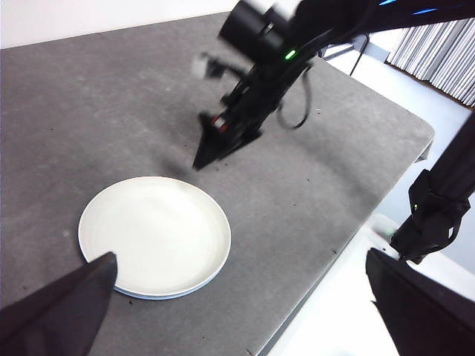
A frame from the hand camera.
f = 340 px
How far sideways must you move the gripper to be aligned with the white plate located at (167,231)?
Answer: 114 millimeters left
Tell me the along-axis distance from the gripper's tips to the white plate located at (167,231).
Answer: 338 millimeters
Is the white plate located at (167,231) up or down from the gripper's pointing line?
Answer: down
